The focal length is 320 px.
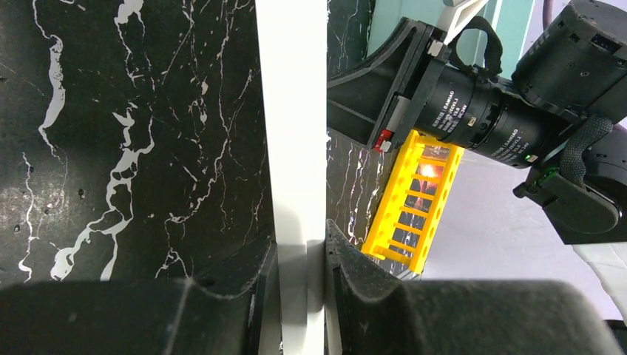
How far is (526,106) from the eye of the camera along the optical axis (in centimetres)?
23.8

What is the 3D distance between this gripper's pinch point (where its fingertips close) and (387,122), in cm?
13.9

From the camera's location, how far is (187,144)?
238mm

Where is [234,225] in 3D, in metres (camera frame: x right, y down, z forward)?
(-0.068, 0.042, 0.295)

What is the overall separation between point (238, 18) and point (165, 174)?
13.2 cm

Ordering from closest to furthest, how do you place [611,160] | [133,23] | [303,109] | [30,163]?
[303,109], [30,163], [133,23], [611,160]

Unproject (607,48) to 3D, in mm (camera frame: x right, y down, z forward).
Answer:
(173, -76, 183)

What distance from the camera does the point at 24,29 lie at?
15.5 cm

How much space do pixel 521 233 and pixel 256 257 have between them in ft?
2.589

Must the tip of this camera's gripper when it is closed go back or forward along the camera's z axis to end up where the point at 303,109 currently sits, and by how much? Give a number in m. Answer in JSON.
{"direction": "back", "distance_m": 0.065}

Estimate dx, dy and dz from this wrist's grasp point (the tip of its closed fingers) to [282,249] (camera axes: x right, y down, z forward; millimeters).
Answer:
(-6, 4, -49)

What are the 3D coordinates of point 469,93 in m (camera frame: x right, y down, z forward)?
(0.121, -0.065, 0.239)

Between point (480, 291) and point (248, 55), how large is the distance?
26.6 cm

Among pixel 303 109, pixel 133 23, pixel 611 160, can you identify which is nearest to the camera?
pixel 303 109

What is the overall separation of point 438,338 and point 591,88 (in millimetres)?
250

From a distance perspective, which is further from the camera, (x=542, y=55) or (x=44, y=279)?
(x=542, y=55)

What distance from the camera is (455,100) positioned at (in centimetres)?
23.9

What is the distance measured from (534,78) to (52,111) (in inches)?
11.67

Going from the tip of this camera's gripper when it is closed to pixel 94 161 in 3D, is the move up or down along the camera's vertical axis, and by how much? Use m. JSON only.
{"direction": "up", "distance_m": 0.029}

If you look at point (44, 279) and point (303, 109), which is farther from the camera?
point (44, 279)

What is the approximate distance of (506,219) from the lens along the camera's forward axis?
71.7 cm

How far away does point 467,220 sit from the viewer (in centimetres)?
76.5

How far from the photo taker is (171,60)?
0.705 ft

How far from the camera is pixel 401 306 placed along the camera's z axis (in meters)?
0.032

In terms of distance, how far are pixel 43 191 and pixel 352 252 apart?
0.180m

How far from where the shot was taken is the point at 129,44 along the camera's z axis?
0.192 m

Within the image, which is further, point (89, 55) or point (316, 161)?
point (89, 55)
